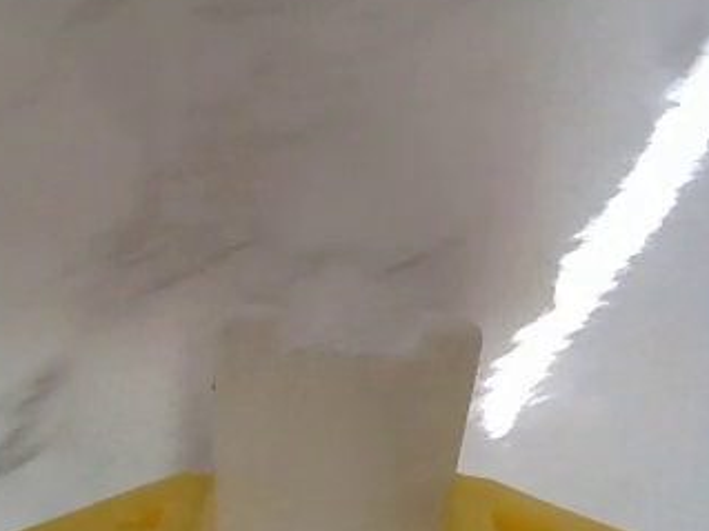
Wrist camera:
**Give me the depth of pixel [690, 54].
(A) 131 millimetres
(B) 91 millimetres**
(B) 91 millimetres

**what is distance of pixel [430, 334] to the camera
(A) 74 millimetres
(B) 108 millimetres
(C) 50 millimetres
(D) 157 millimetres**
(B) 108 millimetres

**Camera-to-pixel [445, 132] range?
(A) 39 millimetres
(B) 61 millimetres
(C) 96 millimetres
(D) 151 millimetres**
(C) 96 millimetres

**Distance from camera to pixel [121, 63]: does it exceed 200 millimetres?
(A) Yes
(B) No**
(B) No

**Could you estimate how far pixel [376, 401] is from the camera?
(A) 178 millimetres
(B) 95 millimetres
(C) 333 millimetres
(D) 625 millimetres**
(B) 95 millimetres

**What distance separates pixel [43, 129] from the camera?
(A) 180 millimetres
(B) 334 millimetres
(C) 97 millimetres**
(C) 97 millimetres

